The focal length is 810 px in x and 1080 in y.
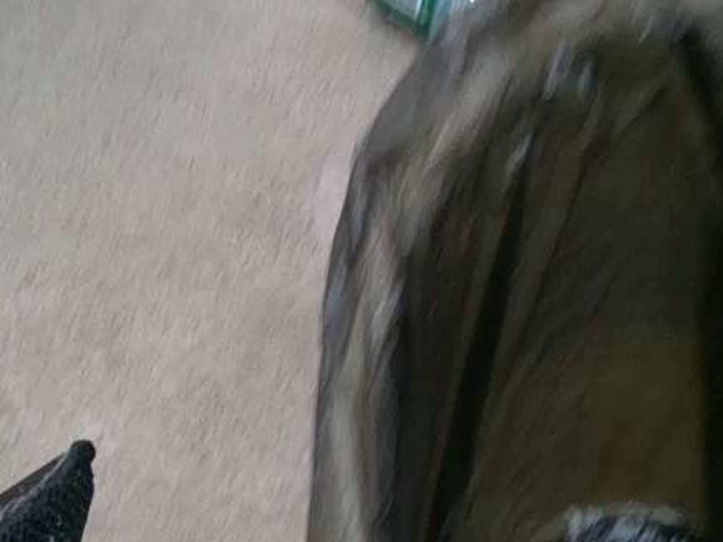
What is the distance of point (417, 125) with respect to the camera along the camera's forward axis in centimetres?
20.2

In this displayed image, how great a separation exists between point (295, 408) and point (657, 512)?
202 mm

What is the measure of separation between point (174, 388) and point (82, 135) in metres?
0.168

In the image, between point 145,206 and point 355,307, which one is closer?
point 355,307

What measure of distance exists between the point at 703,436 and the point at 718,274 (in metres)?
0.076

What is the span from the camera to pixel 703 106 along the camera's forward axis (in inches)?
10.19

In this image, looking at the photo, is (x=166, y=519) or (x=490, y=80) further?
(x=166, y=519)

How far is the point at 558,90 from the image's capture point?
0.765ft

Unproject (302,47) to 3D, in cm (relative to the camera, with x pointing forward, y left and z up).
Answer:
(61.2, 4.3, 12.2)

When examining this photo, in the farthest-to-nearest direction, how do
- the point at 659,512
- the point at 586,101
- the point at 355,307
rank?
the point at 659,512, the point at 586,101, the point at 355,307

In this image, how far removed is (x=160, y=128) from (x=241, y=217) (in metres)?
0.083

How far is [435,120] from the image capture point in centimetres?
20.4

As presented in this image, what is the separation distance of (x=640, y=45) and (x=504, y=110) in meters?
0.050

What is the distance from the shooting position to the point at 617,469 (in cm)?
38.1

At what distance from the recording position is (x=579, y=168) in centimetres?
26.3

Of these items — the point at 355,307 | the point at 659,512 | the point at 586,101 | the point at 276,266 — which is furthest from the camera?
the point at 276,266

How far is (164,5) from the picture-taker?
622 millimetres

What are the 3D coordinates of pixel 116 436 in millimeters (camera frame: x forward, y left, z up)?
(455, 139, -71)

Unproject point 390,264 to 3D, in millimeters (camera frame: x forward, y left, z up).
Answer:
(180, -6, 1)

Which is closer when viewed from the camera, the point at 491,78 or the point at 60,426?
the point at 491,78

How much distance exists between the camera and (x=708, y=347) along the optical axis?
1.058 ft

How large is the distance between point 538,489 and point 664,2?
0.668ft

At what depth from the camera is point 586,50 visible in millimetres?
231
